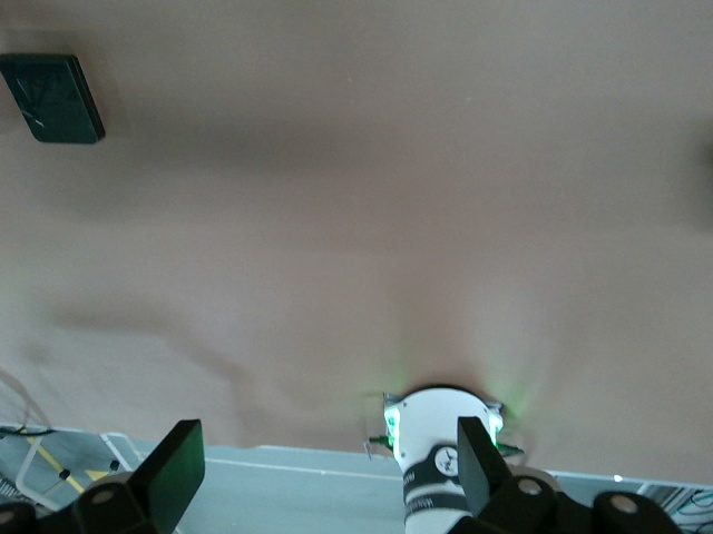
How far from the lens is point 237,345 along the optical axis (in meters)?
0.657

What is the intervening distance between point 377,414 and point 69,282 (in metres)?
0.515

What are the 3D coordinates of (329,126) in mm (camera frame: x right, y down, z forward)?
(-29, -140, 422)

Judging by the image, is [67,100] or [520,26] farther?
[67,100]

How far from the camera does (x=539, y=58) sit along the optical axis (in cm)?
36.2

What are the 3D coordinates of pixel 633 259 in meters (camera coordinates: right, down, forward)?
(0.306, -0.010, 0.477)

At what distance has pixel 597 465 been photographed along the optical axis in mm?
758

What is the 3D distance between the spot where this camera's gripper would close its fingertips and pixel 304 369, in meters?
0.529

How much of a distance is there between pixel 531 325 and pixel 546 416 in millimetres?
217

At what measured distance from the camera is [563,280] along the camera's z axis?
508mm

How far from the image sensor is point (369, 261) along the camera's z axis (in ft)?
1.719

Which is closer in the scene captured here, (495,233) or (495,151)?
(495,151)

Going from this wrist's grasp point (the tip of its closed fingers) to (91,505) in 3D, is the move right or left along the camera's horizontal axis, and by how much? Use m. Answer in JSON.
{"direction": "left", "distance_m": 0.052}

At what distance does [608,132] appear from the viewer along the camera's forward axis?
0.393m

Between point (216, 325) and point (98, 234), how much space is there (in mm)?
197

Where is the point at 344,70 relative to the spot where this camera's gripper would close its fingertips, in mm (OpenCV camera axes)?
(-2, -238, 223)

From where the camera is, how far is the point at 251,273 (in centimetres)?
55.8

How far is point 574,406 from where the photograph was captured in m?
0.659

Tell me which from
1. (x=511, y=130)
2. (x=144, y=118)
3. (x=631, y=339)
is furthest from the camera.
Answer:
(x=631, y=339)

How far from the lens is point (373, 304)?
569 mm

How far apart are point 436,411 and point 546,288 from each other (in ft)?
0.819

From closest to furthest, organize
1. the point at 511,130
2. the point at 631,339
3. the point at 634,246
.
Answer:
the point at 511,130 < the point at 634,246 < the point at 631,339

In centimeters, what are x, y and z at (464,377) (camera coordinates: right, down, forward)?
(15.7, 16.3, 64.5)

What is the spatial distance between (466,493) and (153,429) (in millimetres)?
891

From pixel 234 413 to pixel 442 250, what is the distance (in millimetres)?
518

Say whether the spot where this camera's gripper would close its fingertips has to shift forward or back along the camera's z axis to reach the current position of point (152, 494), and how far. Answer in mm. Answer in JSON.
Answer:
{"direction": "back", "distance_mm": 49}
